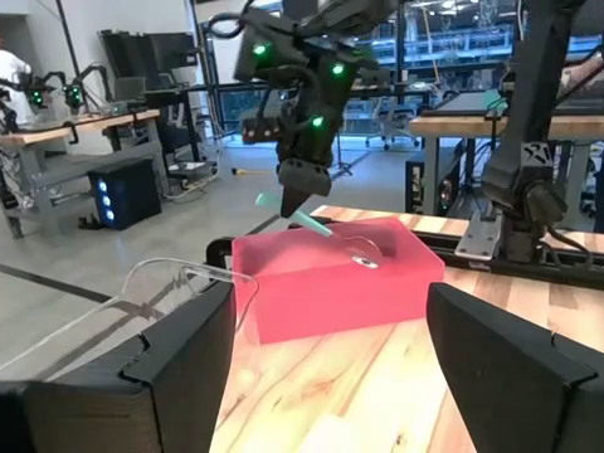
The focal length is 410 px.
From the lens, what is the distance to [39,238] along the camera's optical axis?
3.252 meters

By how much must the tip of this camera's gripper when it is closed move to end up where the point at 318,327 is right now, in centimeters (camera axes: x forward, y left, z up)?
(36.8, -1.2, -9.9)

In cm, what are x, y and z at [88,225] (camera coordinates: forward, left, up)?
(341.9, 181.8, 0.5)

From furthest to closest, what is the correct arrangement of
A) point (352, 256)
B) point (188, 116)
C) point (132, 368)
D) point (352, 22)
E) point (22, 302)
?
point (188, 116), point (22, 302), point (352, 256), point (352, 22), point (132, 368)

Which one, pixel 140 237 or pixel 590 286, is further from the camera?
pixel 140 237

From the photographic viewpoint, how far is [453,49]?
12.631 ft

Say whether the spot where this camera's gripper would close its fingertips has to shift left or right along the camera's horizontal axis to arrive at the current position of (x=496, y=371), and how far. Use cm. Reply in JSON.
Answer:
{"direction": "right", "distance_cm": 2.9}

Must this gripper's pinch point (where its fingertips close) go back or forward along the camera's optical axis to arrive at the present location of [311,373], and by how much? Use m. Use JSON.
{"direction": "forward", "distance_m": 0.316}

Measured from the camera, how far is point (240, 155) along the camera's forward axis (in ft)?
16.882

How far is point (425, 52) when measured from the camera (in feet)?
12.896

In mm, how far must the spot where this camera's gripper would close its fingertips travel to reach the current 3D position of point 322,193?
339

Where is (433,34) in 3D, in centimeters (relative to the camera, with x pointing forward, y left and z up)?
(385.9, -123.6, 180.6)

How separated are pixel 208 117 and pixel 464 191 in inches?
123.63

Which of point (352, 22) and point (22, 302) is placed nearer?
point (352, 22)

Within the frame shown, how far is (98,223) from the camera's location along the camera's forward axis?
3.394 meters

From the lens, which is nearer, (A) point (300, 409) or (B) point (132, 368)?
(B) point (132, 368)

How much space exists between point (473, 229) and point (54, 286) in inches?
101.53

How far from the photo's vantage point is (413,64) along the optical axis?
4.000 metres

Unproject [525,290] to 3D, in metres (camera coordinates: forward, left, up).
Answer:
(0.534, -0.291, -0.083)

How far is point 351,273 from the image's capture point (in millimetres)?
596

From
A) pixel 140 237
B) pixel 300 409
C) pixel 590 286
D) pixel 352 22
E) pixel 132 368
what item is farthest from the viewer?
pixel 140 237

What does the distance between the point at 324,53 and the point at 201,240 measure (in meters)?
2.590

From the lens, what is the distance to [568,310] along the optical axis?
487 mm

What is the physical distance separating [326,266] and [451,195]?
2.032m

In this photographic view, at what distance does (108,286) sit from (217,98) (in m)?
3.092

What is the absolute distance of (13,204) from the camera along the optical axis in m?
3.308

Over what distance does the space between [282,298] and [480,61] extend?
408.9 centimetres
